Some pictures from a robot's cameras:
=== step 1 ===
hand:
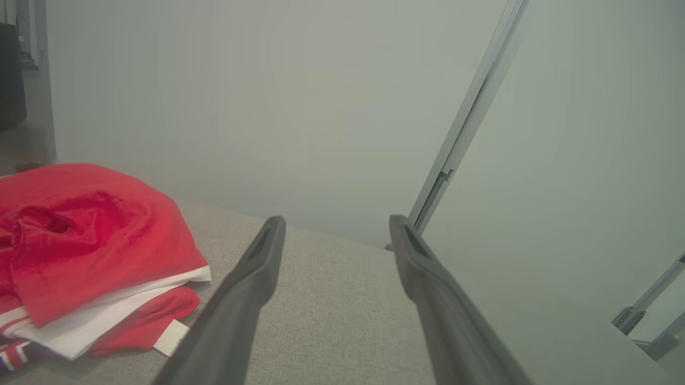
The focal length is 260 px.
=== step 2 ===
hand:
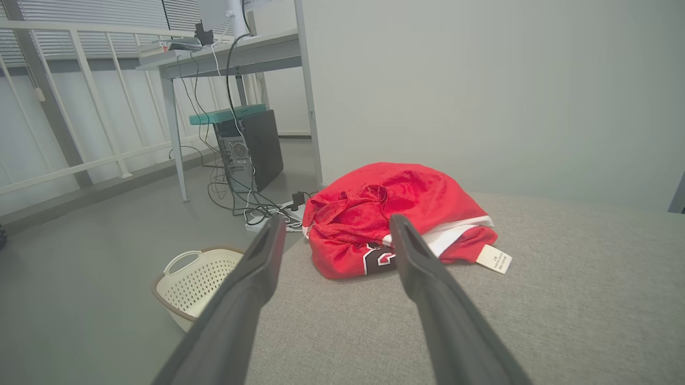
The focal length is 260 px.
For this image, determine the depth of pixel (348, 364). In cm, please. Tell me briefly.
About 22.8 cm from the camera.
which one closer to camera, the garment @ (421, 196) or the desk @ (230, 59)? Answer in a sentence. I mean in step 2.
The garment is the nearer one.
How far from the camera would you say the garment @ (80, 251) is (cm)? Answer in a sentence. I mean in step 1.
That's 22.5 cm.
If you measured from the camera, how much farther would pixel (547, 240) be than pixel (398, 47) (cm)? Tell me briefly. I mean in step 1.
by 24.5 cm
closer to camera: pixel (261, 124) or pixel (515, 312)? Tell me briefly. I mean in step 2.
Pixel (515, 312), I think.
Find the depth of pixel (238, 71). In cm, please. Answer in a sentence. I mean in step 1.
I'd say 59.8 cm.
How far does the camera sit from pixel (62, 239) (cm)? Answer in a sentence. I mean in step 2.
I'd estimate 140.6 cm.
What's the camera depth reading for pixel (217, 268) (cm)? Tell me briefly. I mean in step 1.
About 31.7 cm from the camera.
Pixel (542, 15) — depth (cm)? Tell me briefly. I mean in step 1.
Roughly 57.7 cm.
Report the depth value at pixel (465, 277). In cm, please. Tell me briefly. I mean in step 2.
28.8 cm, roughly.
